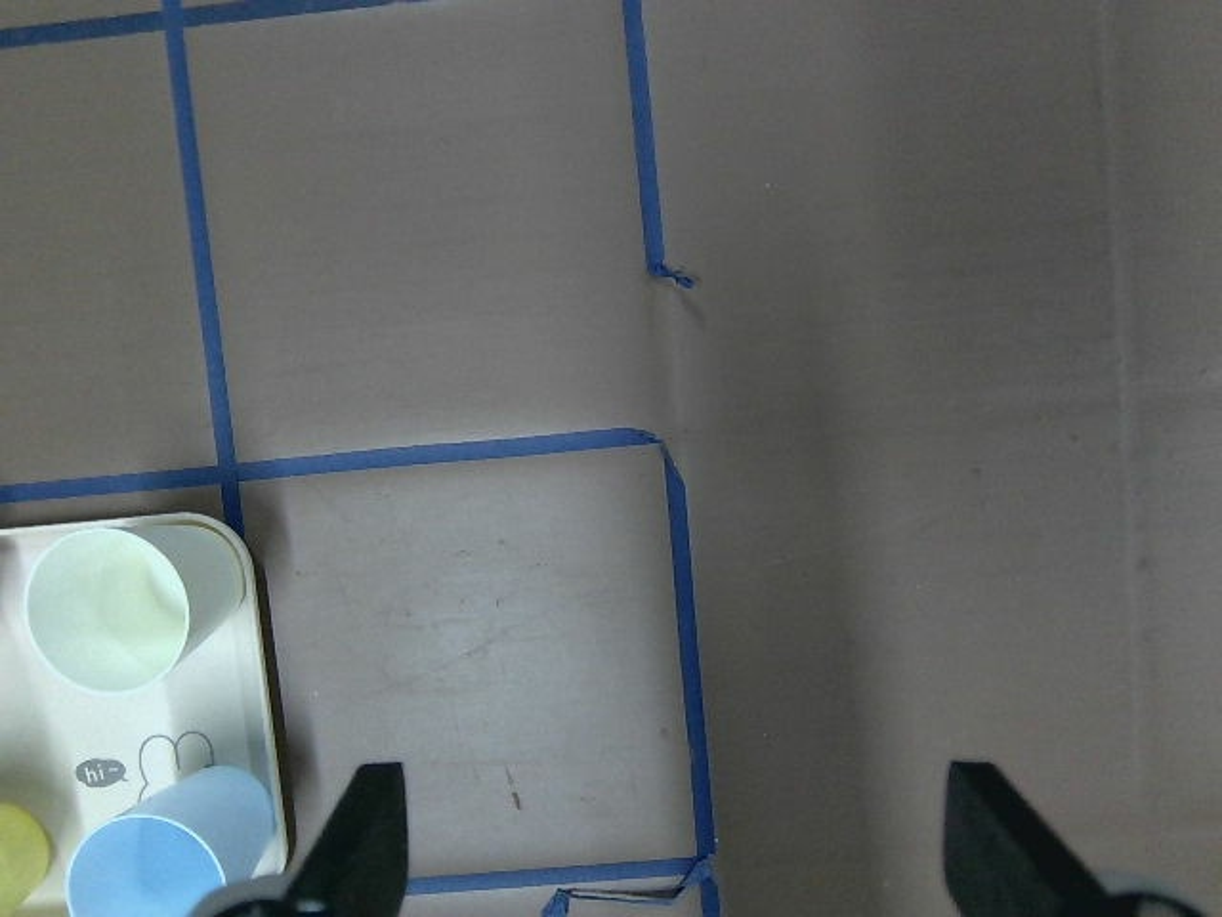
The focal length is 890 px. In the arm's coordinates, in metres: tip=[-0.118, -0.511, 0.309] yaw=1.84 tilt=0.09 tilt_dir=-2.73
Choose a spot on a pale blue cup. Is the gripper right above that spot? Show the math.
Pale blue cup: pixel (138, 870)
Where the gripper would land: (652, 555)
Offset right in the image ≈ -0.268 m
Offset up in the image ≈ -0.152 m
Image right, in the arm's axes = (cos(yaw), sin(yaw)) = (cos(1.84), sin(1.84)) = (-0.266, 0.964)
Image up, in the arm's axes = (-sin(yaw), cos(yaw)) = (-0.964, -0.266)
Move = offset right · image right + offset up · image up = -0.268 · (-0.266, 0.964) + (-0.152) · (-0.964, -0.266) = (0.218, -0.218) m
Target = tip + move = (-0.118, -0.511) + (0.218, -0.218) = (0.100, -0.729) m
Distance to move = √(0.218² + (-0.218)²) = 0.308 m
Lined up (within 0.02 m)? 0.308 ≥ 0.02, so no
